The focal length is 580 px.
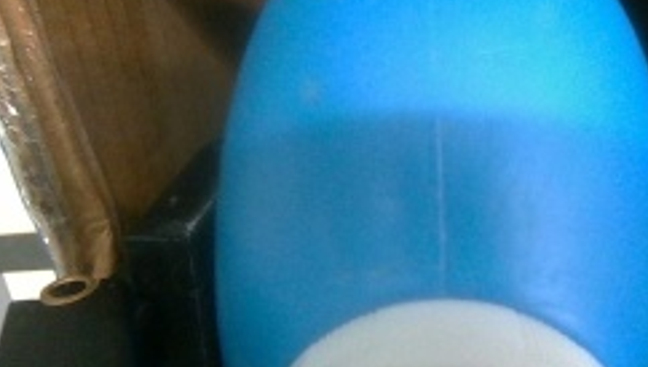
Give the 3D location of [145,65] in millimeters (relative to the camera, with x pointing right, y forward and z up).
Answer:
(-27, 90, 18)

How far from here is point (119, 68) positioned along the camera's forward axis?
0.275 ft

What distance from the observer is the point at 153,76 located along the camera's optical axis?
3.65 inches

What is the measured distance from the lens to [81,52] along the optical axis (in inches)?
2.98

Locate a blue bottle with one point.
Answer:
(448, 164)

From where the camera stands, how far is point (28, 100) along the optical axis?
7.0 cm

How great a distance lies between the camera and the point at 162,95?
9.5 cm

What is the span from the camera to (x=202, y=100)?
0.331ft

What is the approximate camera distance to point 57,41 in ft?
0.234

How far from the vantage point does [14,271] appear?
32.1 cm

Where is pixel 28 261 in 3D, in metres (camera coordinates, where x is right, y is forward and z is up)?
(-0.150, 0.316, -0.039)
